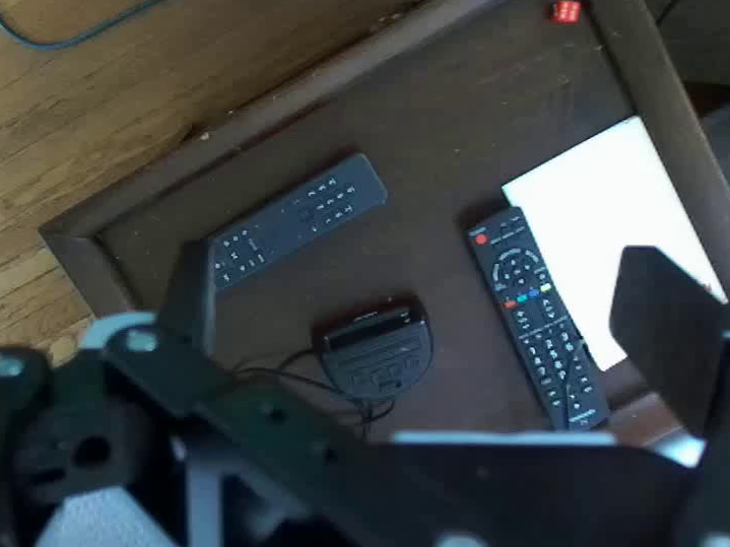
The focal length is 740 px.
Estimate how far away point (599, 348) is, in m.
0.652
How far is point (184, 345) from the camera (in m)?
0.114
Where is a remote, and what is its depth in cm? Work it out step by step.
Position in the image: (542, 332)
Endpoints: (511, 336), (566, 310)
Span in the image = √((566 - 511)² + (336 - 310)²) = 61 px
Actual span ≈ 5.1 cm
Depth = focal length × actual span / span in the image = 740 × 5.1 / 61 = 61.9 cm
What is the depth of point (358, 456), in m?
0.084
